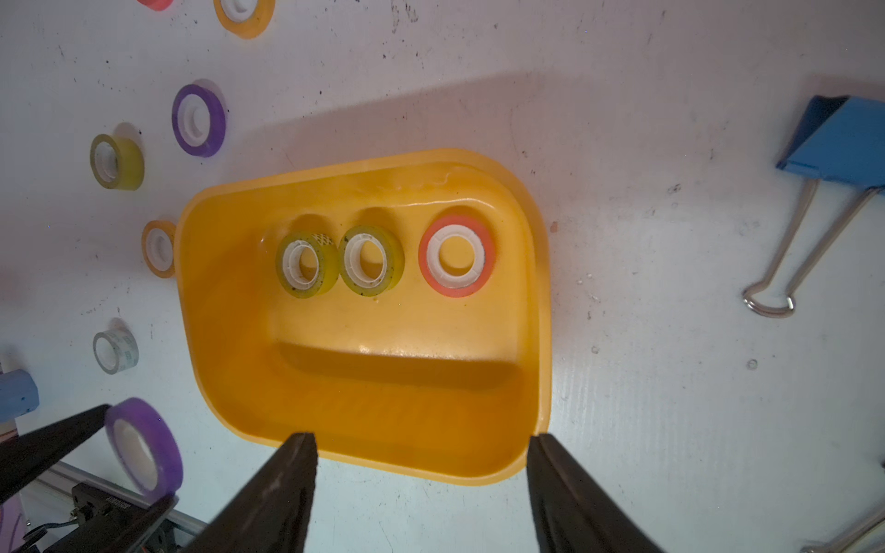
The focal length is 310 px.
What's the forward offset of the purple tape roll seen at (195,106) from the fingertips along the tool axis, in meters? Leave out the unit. 0.238
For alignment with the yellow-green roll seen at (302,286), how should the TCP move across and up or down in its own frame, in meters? left by 0.103, then down by 0.028
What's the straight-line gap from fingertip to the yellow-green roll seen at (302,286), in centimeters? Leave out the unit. 18.5
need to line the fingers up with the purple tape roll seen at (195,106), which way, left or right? left
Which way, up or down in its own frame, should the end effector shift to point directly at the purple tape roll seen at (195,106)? up
